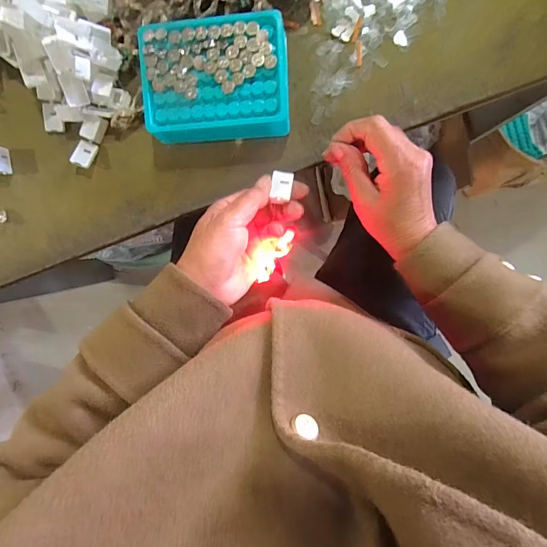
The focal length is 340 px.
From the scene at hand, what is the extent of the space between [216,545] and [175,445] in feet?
0.152

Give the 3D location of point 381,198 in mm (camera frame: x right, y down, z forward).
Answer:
(90, -62, 281)

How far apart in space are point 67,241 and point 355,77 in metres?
0.338

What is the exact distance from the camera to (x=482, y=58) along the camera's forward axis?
1.035ft

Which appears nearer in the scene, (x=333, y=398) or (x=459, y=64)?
(x=333, y=398)

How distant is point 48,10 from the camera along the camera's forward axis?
284mm

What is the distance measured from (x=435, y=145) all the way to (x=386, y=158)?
0.626m

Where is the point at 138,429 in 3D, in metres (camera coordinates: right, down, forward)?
(-0.067, 0.078, 0.168)

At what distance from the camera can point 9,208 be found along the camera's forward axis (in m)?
0.364

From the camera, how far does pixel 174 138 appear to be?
0.326 metres

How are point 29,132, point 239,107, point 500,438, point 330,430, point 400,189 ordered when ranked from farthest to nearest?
point 29,132 > point 239,107 > point 400,189 > point 330,430 > point 500,438

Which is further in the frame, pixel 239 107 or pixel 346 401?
pixel 239 107

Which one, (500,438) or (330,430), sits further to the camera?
(330,430)

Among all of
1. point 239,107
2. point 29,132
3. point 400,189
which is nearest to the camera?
point 400,189

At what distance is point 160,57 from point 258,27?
0.298 ft

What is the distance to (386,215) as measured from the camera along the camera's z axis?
28.7cm

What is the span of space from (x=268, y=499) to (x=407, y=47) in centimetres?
38.1

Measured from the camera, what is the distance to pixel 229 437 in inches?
7.23

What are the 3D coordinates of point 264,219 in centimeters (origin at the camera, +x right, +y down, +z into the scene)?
(-0.8, -5.2, 32.6)

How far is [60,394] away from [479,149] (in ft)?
2.933

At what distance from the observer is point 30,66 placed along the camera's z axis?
323mm

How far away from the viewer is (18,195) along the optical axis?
0.361 meters

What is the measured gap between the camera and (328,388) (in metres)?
0.200
